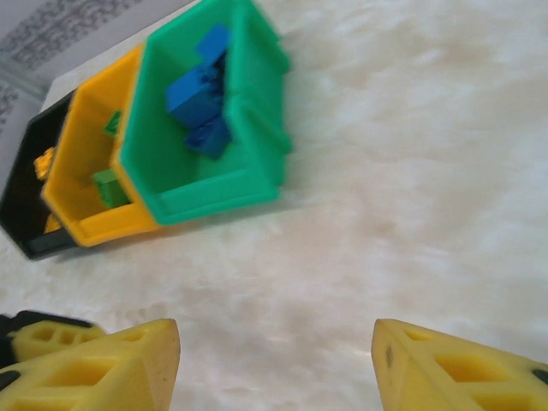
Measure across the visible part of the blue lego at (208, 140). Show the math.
Physical size ≈ 3.3 cm
Opposite edges: (201, 126), (218, 157)
Size in the image = sqrt((218 - 201)^2 + (157 - 126)^2) = 35 px
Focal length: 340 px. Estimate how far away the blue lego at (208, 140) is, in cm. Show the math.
Distance = focal length * physical size / size in the image = 340 * 3.3 / 35 = 32.1 cm
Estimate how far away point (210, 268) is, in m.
0.286
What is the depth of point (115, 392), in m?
0.059
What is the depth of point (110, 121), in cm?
38.2
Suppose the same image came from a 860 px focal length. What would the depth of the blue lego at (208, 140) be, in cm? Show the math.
Distance = focal length * physical size / size in the image = 860 * 3.3 / 35 = 81.1 cm
